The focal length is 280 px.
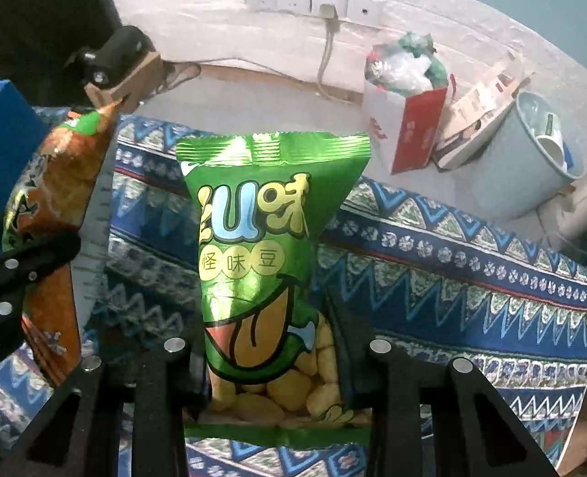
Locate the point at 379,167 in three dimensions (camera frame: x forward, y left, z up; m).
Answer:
(0.661, -0.214, 0.171)

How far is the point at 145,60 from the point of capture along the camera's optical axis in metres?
0.699

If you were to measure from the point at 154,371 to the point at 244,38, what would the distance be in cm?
83.7

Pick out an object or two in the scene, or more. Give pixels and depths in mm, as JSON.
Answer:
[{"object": "green snack bag", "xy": [261, 246], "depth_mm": 78}]

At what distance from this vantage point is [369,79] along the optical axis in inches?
17.95

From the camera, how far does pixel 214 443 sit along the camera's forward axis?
159 millimetres

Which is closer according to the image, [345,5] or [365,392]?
[365,392]

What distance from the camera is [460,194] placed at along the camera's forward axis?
2.104 feet

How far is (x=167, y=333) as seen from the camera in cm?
18.4

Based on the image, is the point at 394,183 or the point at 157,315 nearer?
the point at 157,315

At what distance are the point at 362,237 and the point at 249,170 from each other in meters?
0.125

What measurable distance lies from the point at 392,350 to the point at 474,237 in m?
0.157

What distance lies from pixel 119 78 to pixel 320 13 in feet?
2.014

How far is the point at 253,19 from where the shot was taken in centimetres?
57.6

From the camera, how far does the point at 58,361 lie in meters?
0.109

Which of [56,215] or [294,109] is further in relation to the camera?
[294,109]

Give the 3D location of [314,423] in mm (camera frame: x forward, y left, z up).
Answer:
(74, -7, -58)

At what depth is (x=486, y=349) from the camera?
0.175 meters
